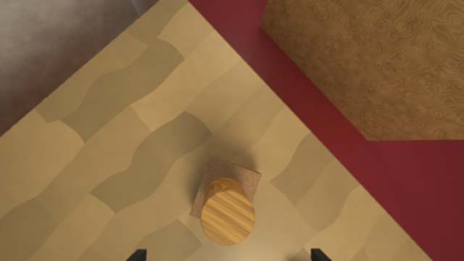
- offset from gripper axis to the point at <120, 75>: 16.7 centimetres left, 16.4 centimetres up
- claw tip to the cylinder distance: 10.3 centimetres
- the point at <334, 203> sideways correction: 16.7 centimetres right
- the point at <29, 192> distance (gripper tips): 36.4 centimetres
- remaining stroke from the jaw tips to the point at <334, 203>: 23.9 centimetres
